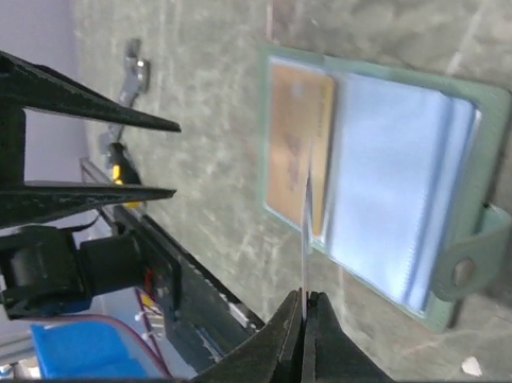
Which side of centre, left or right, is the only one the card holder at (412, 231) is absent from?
left
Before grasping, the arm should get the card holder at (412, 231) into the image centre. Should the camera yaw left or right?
right
